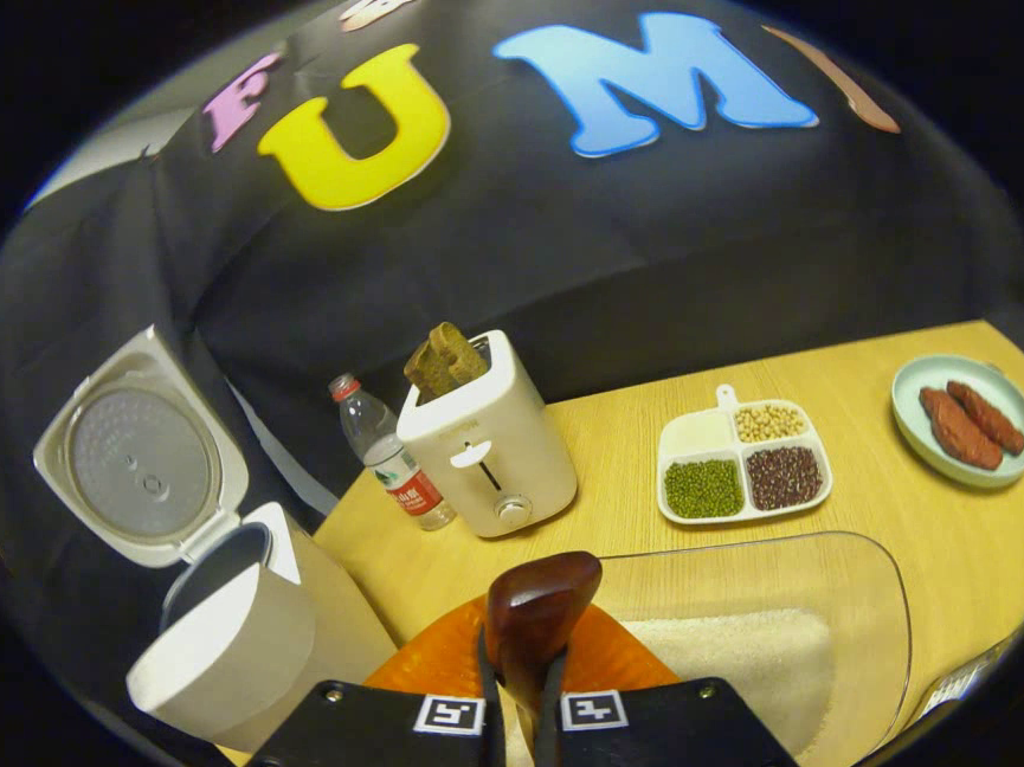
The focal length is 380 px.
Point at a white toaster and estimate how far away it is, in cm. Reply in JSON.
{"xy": [482, 439], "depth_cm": 29.9}
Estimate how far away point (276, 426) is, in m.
0.627
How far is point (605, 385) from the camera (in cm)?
52.5
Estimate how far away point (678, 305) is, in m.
0.421
